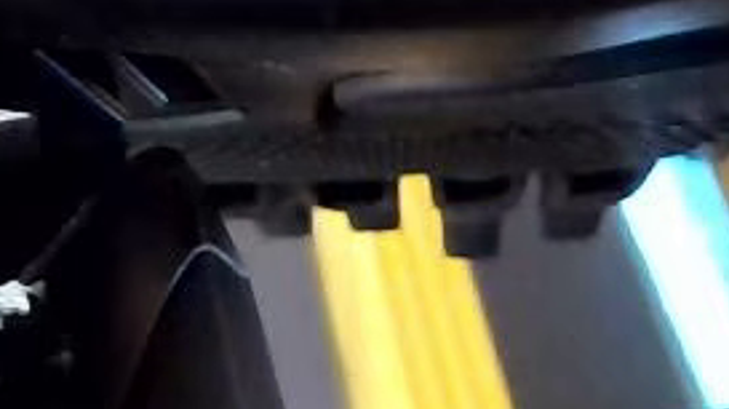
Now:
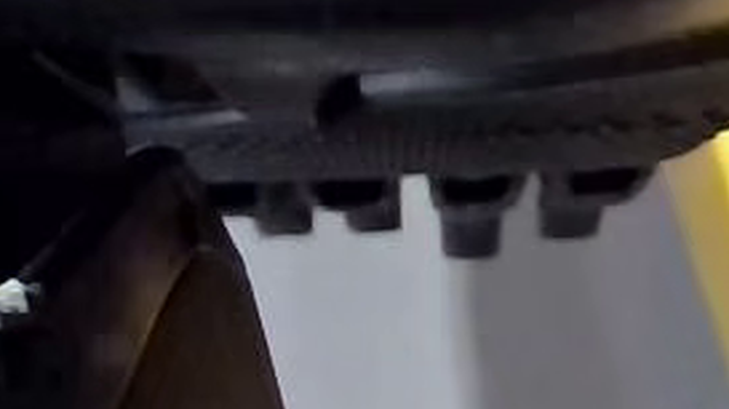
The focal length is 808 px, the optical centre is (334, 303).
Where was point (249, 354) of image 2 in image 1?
on the gripper
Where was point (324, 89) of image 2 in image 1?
on the gripper
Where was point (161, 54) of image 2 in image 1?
on the gripper
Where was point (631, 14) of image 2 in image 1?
on the gripper
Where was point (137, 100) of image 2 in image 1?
on the gripper
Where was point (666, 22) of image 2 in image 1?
on the gripper
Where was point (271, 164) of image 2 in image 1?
on the gripper
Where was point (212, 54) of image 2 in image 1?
on the gripper
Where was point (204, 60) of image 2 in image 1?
on the gripper
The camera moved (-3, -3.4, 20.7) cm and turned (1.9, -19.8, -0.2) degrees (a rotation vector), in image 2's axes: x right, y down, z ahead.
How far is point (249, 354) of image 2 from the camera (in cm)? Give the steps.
Match in image 1: it moves with the camera, so can't triangulate
Estimated depth ≈ 8.0 cm
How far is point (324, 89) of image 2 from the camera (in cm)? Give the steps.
Match in image 1: it moves with the camera, so can't triangulate
Estimated depth ≈ 6.6 cm
